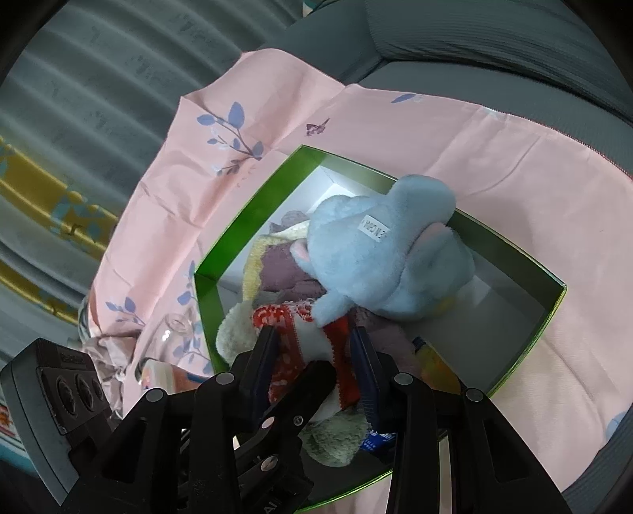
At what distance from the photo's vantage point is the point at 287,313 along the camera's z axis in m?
0.117

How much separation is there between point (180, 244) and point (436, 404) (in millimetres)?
616

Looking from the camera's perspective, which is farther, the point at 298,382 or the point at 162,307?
the point at 162,307

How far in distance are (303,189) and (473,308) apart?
0.716ft

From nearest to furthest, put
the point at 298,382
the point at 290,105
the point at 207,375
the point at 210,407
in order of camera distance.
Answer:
the point at 210,407 → the point at 298,382 → the point at 207,375 → the point at 290,105

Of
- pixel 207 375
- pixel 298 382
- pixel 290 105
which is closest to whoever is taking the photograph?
pixel 298 382

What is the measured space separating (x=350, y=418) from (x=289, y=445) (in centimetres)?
4.6

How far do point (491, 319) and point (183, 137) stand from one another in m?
0.625

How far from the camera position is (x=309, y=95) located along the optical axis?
0.442 meters

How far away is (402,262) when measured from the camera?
107 millimetres

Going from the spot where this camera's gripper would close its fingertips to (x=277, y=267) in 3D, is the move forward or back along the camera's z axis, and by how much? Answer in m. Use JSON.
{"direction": "forward", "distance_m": 0.052}

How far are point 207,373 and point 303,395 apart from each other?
0.269 metres

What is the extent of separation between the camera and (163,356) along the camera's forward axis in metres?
0.408

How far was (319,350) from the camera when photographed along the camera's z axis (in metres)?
0.113

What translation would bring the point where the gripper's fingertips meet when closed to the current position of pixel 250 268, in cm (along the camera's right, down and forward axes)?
(-5.9, -3.8, 8.2)

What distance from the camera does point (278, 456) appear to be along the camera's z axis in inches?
2.56

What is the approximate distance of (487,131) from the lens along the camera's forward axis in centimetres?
19.9

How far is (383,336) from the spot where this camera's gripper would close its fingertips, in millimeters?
38

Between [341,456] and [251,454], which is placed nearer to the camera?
[251,454]

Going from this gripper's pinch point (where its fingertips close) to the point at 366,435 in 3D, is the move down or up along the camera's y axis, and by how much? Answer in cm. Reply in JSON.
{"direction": "down", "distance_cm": 5.5}

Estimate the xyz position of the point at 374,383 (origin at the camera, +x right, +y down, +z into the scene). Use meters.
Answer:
(0.020, 0.039, 0.076)

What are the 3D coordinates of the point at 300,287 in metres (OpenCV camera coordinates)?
(-0.010, 0.012, 0.166)

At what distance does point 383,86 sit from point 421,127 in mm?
203

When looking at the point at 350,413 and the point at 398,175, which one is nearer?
the point at 350,413

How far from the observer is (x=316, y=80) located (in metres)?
0.428

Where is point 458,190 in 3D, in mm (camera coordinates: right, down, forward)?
(138, -77, 197)

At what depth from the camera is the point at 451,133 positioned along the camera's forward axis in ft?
0.752
